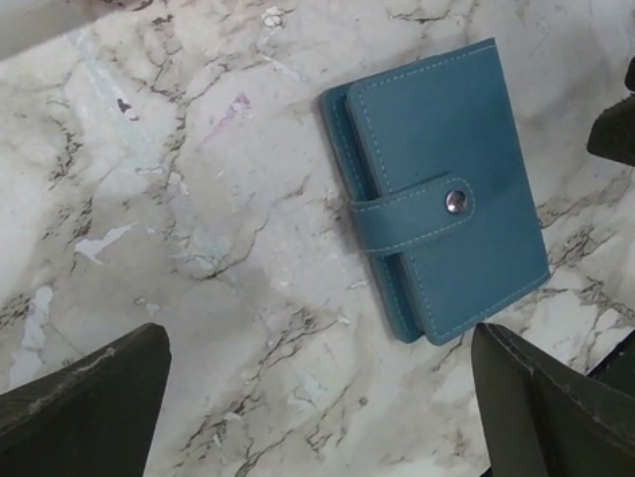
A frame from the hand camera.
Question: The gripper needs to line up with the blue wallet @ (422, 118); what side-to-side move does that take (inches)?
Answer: right by 1.4

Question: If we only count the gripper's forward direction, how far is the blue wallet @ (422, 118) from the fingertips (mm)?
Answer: 97

